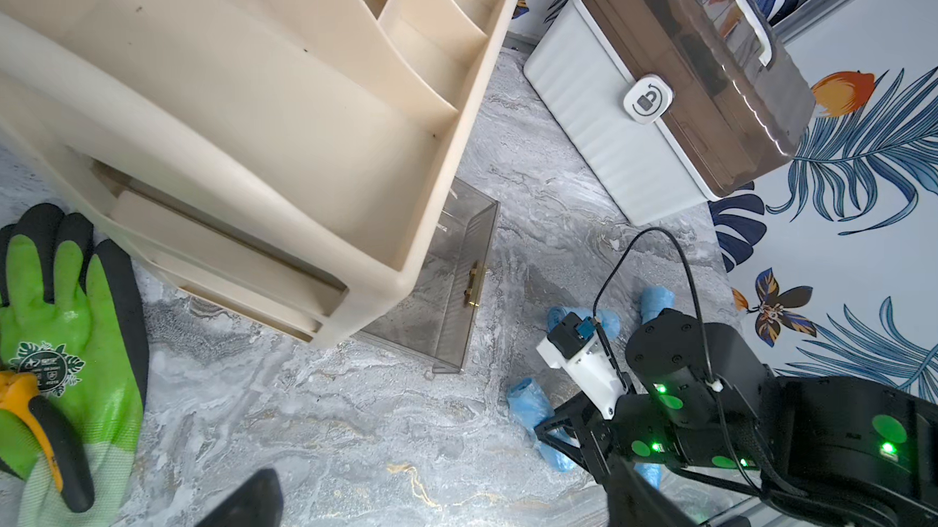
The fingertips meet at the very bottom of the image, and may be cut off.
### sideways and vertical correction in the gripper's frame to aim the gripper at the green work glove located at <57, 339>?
left by 29.4 cm, down by 6.8 cm

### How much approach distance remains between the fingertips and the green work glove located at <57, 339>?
approx. 16.3 cm

